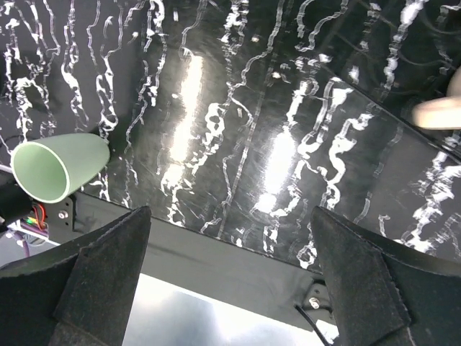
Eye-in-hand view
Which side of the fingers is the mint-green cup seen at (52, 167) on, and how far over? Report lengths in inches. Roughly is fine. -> Left 10 in.
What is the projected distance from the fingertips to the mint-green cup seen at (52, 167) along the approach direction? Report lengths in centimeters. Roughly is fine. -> About 17 cm.
